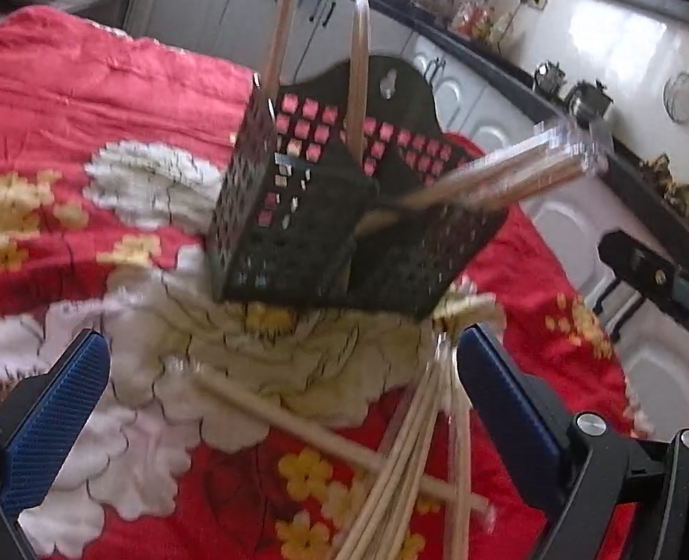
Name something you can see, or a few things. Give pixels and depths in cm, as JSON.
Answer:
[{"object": "loose wrapped chopsticks", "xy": [389, 492], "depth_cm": 20.4}, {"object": "red floral cloth", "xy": [1, 138], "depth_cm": 23.4}]

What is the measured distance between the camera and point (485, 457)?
0.261 meters

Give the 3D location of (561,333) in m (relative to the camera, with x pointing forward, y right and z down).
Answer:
(0.422, 0.236, 0.064)

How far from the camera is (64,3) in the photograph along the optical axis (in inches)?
35.92

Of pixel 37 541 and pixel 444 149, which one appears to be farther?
pixel 444 149

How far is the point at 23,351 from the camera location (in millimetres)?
157

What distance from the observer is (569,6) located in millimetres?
1475

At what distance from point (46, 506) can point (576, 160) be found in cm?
32.3

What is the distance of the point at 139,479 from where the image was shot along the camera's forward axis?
0.157m

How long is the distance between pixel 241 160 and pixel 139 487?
181 millimetres

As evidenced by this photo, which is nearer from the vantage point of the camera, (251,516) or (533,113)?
(251,516)

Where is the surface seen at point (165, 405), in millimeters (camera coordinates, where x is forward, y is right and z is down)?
(189, -84, 63)

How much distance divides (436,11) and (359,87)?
225.3 centimetres

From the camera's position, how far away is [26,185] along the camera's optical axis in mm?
219

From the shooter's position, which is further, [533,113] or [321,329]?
[533,113]

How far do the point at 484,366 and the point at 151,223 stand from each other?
238mm

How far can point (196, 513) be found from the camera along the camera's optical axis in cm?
15.9

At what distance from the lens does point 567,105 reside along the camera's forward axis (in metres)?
1.229
